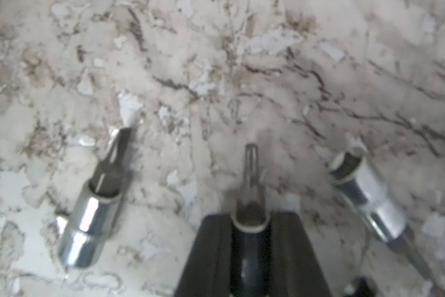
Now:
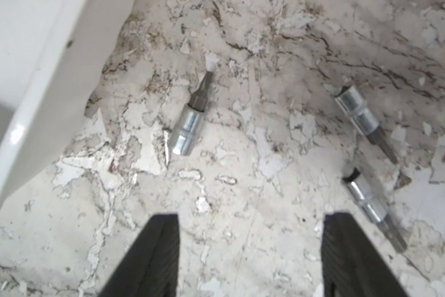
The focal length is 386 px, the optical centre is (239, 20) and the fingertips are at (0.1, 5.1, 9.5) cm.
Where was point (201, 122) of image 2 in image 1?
[114, 207]
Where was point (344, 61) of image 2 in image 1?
[349, 110]
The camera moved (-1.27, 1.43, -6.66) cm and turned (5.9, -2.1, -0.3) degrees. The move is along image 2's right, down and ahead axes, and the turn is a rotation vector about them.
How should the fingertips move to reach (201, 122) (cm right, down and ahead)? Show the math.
Match in image 1: (114, 207)
Lens distortion: small
Corrected for the turn = (114, 207) rotated by (-5.9, 2.1, 0.3) degrees = (122, 256)
Shift in y = 256 - 122 = 134 px
Pixels from centre = 256 - 20 = 236 px
Depth = (focal length * move down - pixels from centre * move ahead) / shift = (386 * 1.43 - 236 * (-6.66)) / 134 = (551.98 - (-1571.76)) / 134 = 2123.74 / 134 = 15.8 cm
Right of the camera: about -1.6 cm
Down from the camera: about 3.9 cm
Offset = (right, down, depth) - fingertips = (-1.6, 3.9, 15.8) - (0.1, 5.1, 9.5) = (-1.7, -1.2, 6.3) cm
Between the fingers? no
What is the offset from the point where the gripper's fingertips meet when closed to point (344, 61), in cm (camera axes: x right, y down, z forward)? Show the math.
Match in image 1: (349, 110)
Lens distortion: small
Corrected for the turn = (349, 110) rotated by (-5.9, 2.1, 0.3) degrees = (367, 155)
Shift in y = 155 - 61 = 94 px
Pixels from centre = 155 - 20 = 135 px
Depth = (focal length * move down - pixels from centre * move ahead) / shift = (386 * 1.43 - 135 * (-6.66)) / 94 = (551.98 - (-899.1)) / 94 = 1451.08 / 94 = 15.4 cm
Right of the camera = (x - centre x) * depth / focal length = (344 - 239) * 15.4 / 386 = 4.2 cm
Down from the camera = (y - centre y) * depth / focal length = (61 - 20) * 15.4 / 386 = 1.6 cm
Offset = (right, down, depth) - fingertips = (4.2, 1.6, 15.4) - (0.1, 5.1, 9.5) = (4.1, -3.5, 5.9) cm
Between the fingers? no
